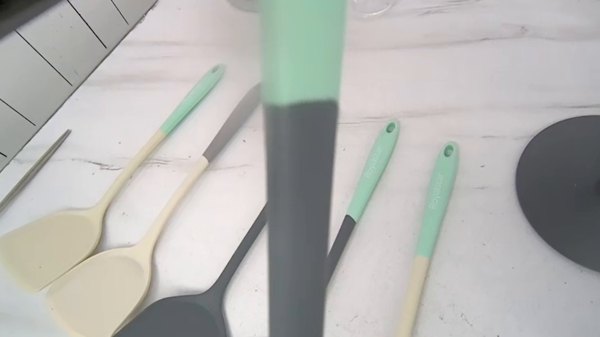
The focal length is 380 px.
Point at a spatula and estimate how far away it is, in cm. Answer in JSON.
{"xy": [53, 243], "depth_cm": 40.7}
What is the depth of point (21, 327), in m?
0.402
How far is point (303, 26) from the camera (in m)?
0.046
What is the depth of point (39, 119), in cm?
59.8
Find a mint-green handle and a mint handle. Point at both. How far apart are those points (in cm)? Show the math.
Mint-green handle: at (210, 79), depth ≈ 47.8 cm
Mint handle: at (389, 135), depth ≈ 38.6 cm
Difference in the image plane ≈ 21.8 cm
Depth difference = 47.8 - 38.6 = 9.2 cm
Distance = sqrt(difference in the image plane^2 + depth difference^2) = sqrt(21.8^2 + 9.2^2) = 23.7 cm
